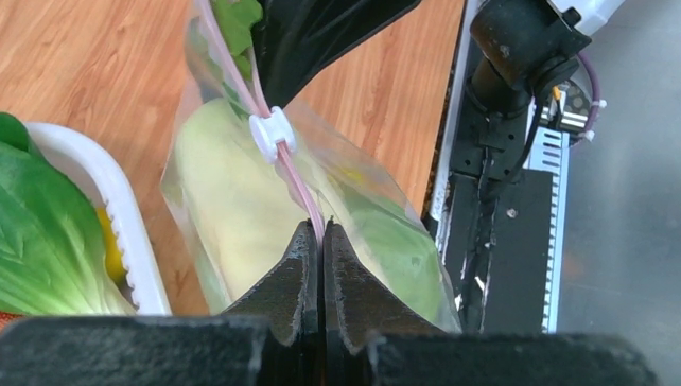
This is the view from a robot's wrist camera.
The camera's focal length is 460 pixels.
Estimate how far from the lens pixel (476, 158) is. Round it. 47 cm.
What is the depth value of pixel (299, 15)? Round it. 14 cm.
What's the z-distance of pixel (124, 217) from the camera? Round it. 28 cm.
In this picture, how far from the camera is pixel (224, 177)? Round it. 19 cm.
